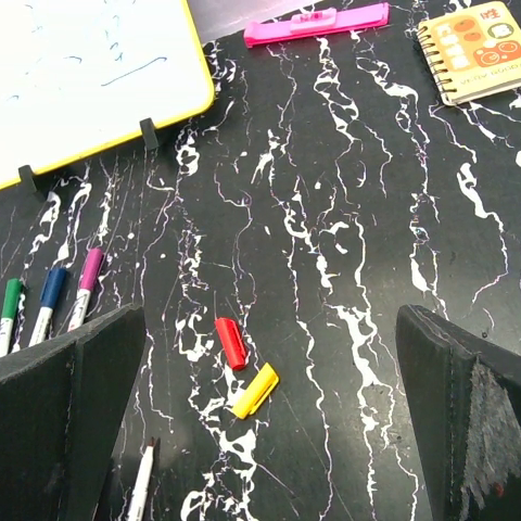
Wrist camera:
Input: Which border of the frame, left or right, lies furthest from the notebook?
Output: left
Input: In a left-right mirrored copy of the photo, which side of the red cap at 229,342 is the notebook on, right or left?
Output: left
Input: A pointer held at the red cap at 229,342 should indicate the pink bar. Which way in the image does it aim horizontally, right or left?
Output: right
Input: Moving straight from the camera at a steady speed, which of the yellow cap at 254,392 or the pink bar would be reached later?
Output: the pink bar
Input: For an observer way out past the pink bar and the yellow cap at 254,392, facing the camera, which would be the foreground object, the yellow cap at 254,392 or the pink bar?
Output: the pink bar
